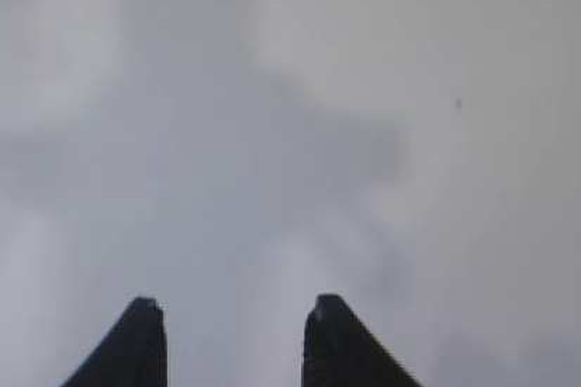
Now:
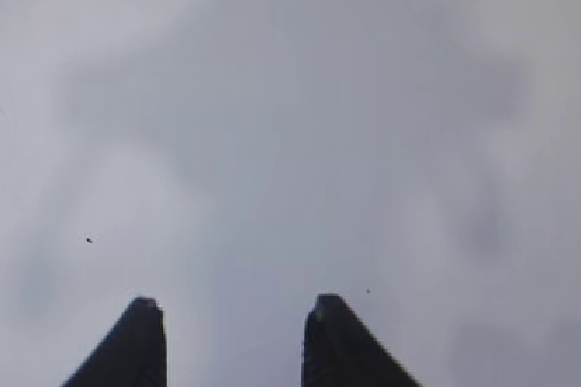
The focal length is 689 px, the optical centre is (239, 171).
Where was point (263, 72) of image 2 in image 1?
[106, 216]
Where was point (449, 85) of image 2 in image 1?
[279, 210]
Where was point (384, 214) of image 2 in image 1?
[234, 339]
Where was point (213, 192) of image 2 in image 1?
[65, 338]
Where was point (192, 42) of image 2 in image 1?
[34, 195]
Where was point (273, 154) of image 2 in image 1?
[122, 293]
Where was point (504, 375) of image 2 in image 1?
out of view
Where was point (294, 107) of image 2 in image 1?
[139, 246]
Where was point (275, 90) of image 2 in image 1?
[118, 232]
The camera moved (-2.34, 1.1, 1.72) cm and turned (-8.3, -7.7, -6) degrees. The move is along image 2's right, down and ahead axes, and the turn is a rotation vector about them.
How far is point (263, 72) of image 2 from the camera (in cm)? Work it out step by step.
In image 1: (106, 216)
Lens distortion: small
Without the rotation = (106, 216) rotated by (8.3, 7.7, 6) degrees = (201, 107)
Parallax in x = 201 - 263 = -62 px
Pixels from centre = 201 - 239 = -38 px
Depth = (focal length * move right - pixels from centre * move ahead) / parallax = (689 * (-2.34) - (-38) * 1.72) / (-62) = (-1612.26 - (-65.36)) / (-62) = -1546.9 / (-62) = 25.0 cm
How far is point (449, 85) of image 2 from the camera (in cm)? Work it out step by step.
In image 1: (279, 210)
Lens distortion: small
Without the rotation = (279, 210) rotated by (8.3, 7.7, 6) degrees = (374, 119)
Parallax in x = 374 - 449 = -75 px
Pixels from centre = 374 - 239 = 135 px
Depth = (focal length * move right - pixels from centre * move ahead) / parallax = (689 * (-2.34) - 135 * 1.72) / (-75) = (-1612.26 - 232.2) / (-75) = -1844.46 / (-75) = 24.6 cm
